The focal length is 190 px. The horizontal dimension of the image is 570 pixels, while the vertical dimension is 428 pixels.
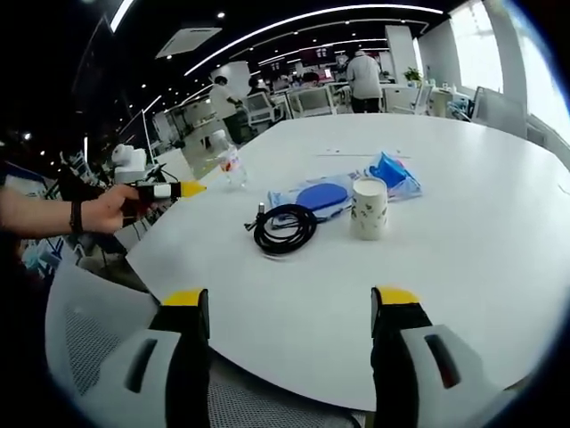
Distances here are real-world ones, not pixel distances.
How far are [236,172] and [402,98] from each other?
9.318 ft

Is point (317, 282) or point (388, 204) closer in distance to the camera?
point (317, 282)

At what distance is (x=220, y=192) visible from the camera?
0.55 metres

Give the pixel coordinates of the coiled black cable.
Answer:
[285, 227]

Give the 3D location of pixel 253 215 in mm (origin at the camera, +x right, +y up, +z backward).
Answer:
(-77, -10, -411)

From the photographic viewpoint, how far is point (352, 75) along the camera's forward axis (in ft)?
6.17

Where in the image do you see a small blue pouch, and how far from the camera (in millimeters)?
(392, 172), 347 millimeters

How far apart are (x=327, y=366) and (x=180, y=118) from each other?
621.4cm

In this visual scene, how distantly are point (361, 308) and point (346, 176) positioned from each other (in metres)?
0.30

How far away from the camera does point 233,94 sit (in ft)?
9.68

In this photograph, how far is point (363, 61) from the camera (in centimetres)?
165.6

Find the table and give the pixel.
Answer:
(463,267)

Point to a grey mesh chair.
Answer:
(93, 343)

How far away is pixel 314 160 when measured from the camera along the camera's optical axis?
551 mm

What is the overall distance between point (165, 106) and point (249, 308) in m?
6.27

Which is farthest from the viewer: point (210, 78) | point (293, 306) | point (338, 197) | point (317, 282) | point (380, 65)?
point (210, 78)

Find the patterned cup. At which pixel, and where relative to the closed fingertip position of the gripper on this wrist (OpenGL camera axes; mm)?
(369, 207), offset (104, 60, -125)

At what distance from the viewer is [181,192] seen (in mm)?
298

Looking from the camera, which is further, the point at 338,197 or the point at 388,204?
the point at 338,197

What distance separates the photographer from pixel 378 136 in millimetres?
593

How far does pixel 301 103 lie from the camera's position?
2.11 metres

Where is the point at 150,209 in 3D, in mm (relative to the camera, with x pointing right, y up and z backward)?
(-252, 3, -279)

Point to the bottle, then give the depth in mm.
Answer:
(233,167), 482 mm
